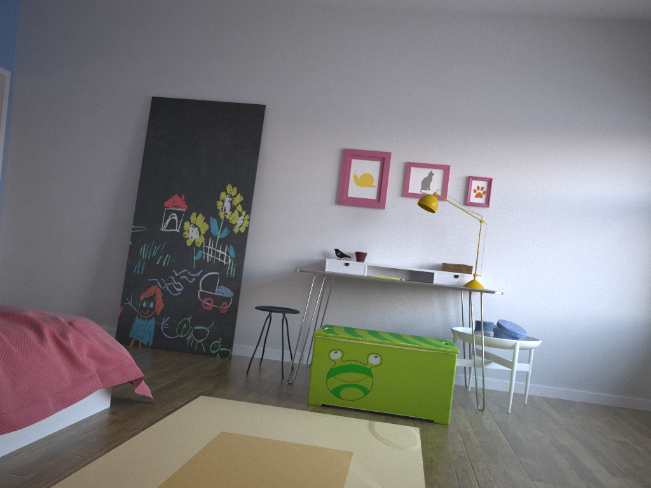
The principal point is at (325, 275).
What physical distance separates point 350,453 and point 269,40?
3.40 m

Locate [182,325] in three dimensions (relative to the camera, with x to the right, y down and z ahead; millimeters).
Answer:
(-1118, 395, 4390)

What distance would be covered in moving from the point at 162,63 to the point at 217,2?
0.66 meters

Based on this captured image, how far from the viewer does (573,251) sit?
4.19 metres

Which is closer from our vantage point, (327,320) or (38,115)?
(327,320)

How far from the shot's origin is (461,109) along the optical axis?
4297 mm

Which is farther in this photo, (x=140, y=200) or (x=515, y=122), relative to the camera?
(x=140, y=200)

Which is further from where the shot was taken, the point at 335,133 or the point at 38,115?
the point at 38,115

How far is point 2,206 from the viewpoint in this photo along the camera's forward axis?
4.82 meters

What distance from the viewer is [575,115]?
13.7 ft

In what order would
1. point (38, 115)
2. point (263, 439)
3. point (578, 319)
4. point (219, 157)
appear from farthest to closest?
point (38, 115)
point (219, 157)
point (578, 319)
point (263, 439)

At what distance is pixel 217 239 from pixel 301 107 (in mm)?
1244

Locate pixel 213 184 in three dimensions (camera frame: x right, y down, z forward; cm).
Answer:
(-89, -72, 447)

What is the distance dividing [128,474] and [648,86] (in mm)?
4267

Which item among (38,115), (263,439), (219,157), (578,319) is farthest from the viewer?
(38,115)

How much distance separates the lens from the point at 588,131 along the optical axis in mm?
4174

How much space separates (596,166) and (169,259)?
3.32 metres

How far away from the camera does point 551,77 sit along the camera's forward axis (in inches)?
166

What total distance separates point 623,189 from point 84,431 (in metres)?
3.88

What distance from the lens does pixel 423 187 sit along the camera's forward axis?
4.33m

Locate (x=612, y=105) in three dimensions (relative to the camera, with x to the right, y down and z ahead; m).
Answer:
(2.11, -1.25, 4.15)

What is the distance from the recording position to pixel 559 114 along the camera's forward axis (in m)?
4.20

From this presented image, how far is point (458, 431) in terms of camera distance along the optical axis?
2999 mm
